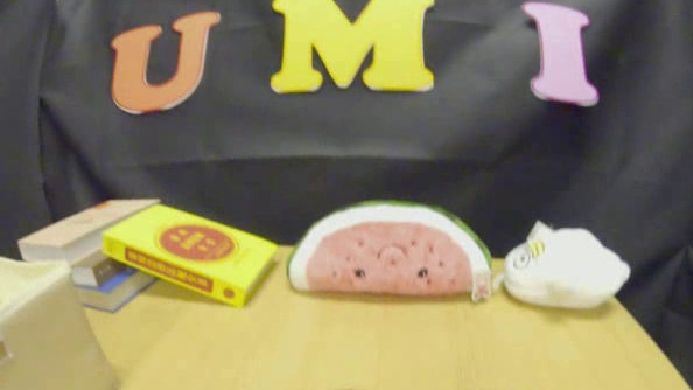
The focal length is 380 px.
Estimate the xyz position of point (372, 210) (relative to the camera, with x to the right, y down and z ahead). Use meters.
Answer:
(0.038, 0.026, 0.544)

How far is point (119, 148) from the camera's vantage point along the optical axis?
89.9 centimetres

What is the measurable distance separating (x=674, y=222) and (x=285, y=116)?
3.228 feet

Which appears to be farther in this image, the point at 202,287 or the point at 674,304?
the point at 674,304

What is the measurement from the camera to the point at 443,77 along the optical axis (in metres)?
0.776

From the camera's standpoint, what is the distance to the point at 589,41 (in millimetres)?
686

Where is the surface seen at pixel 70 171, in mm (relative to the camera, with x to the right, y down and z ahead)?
(-849, -153, 933)

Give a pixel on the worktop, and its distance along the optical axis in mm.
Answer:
(387, 357), 388 mm

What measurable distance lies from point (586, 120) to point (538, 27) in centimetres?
27.9

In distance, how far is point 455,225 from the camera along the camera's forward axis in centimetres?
51.8

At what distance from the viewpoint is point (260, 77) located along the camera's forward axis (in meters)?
0.833

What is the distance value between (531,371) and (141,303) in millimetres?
582

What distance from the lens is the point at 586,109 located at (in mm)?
728

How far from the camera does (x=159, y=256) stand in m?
0.511

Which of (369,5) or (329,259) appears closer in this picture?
(329,259)

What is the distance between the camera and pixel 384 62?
2.592 ft

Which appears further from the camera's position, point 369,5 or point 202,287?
point 369,5

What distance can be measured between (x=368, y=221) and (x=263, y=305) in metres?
0.210
